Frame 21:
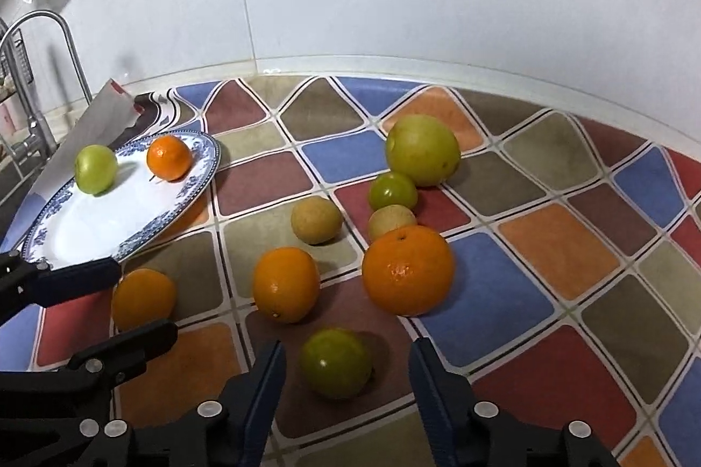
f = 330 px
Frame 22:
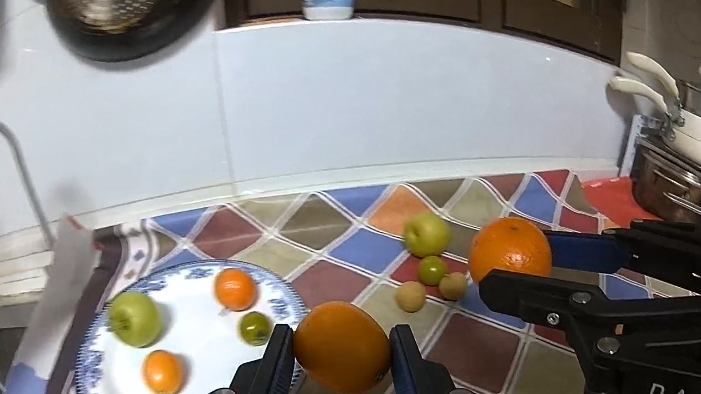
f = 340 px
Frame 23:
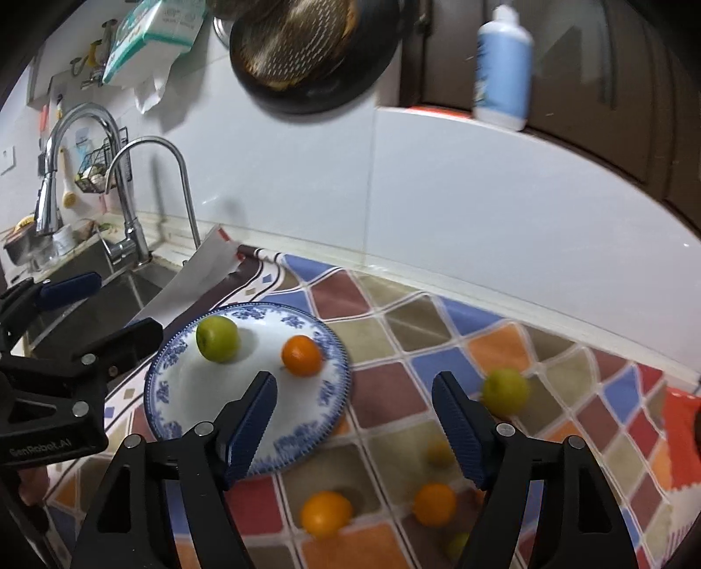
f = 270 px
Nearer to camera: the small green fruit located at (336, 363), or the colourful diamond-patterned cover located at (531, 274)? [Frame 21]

the small green fruit

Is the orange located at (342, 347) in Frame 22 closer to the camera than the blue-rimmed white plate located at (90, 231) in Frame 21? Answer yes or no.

yes

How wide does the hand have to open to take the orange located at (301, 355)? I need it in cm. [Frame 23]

around 4.3 cm

